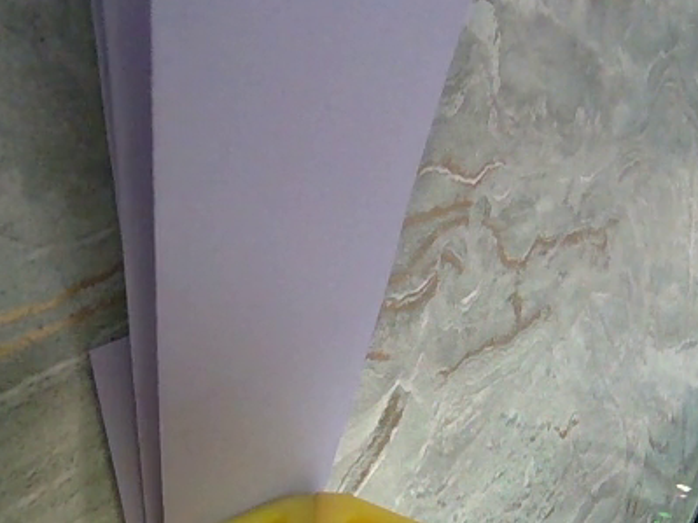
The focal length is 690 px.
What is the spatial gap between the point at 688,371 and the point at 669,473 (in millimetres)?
42

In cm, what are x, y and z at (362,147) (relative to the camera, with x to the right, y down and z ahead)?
(0.2, -1.5, 9.3)

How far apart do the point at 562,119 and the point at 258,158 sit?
96mm

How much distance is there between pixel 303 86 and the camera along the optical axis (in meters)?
0.083

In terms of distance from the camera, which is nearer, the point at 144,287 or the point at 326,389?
the point at 144,287

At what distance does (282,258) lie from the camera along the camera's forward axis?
3.25 inches

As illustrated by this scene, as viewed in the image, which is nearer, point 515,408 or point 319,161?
point 319,161

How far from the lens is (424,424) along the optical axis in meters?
0.122

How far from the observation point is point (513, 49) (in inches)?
5.15

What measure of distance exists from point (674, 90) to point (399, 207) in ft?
0.516

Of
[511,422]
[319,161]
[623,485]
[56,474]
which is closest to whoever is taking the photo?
[56,474]

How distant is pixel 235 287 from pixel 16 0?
0.036 meters

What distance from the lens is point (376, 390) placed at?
0.357 feet

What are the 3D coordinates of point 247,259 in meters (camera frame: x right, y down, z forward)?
(-0.012, 0.000, 0.078)

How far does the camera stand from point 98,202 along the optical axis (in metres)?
0.066

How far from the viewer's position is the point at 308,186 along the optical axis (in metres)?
0.085

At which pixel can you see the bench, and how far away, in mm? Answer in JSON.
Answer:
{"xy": [571, 205], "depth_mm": 164}

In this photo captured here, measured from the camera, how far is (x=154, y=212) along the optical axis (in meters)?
0.069
